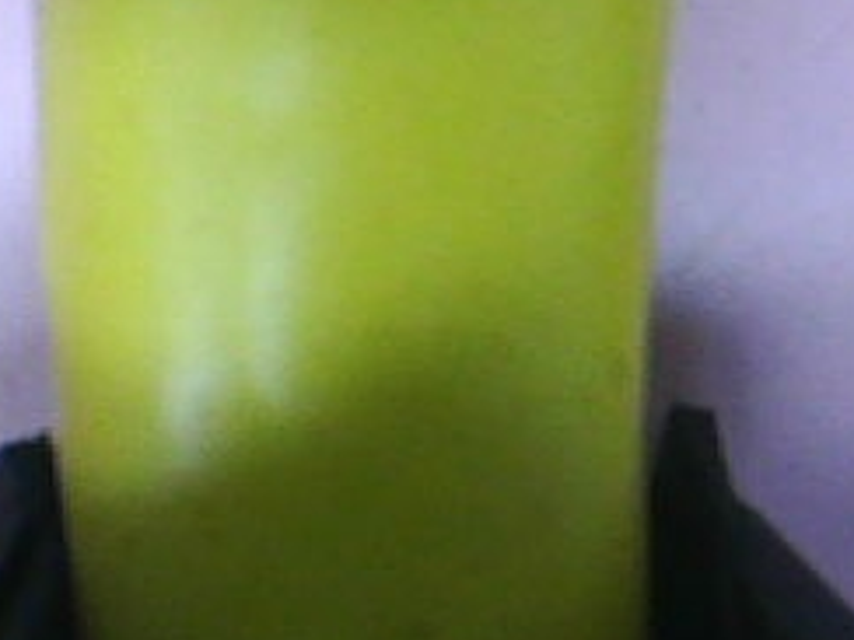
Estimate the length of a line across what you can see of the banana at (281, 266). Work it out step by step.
True span ≈ 3.7 cm
Endpoints: (45, 241), (644, 306)
Apparent span = √((644 - 45)² + (306 - 241)²) = 603 px
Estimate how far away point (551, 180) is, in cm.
9.7
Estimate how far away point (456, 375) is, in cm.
9.6
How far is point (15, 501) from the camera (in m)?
0.109
